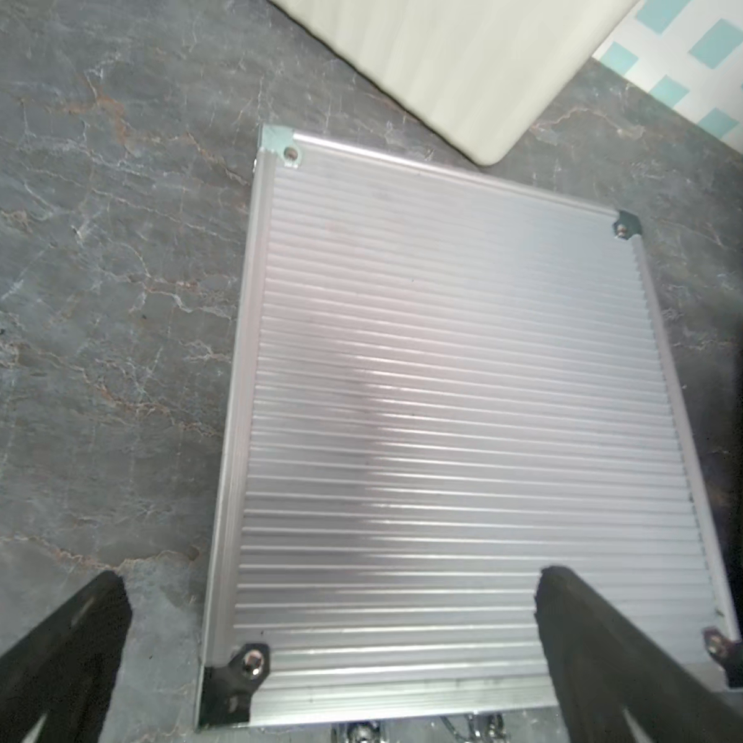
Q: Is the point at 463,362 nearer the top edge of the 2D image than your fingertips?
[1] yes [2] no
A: [1]
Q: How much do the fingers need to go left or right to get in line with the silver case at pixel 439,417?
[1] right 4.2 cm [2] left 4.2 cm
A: [1]
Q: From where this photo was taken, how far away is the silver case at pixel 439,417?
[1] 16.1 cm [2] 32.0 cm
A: [1]
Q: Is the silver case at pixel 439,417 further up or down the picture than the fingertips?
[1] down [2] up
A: [2]
